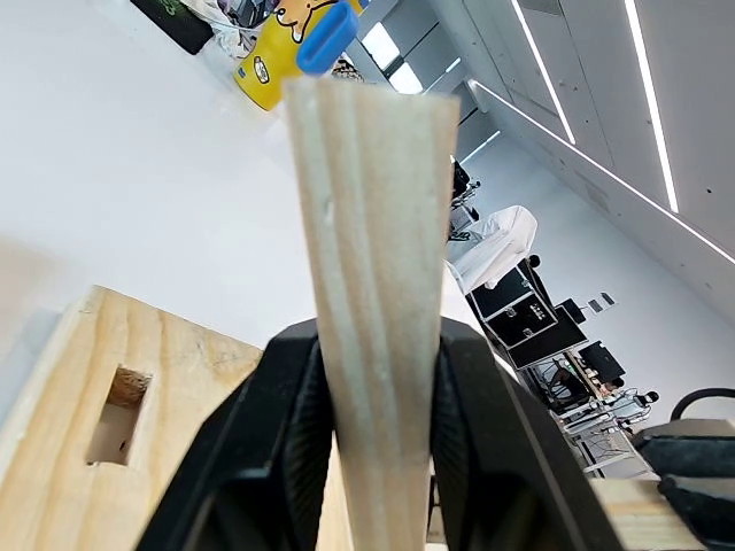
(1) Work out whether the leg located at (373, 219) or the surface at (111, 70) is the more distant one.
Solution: surface at (111, 70)
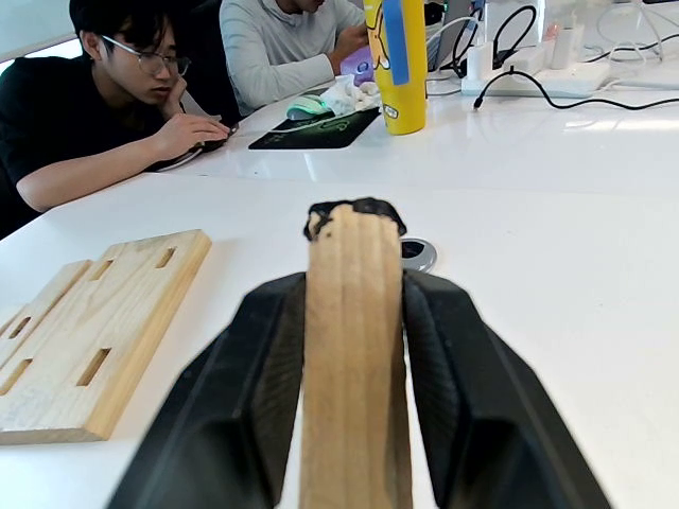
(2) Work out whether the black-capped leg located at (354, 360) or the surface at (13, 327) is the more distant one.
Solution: surface at (13, 327)
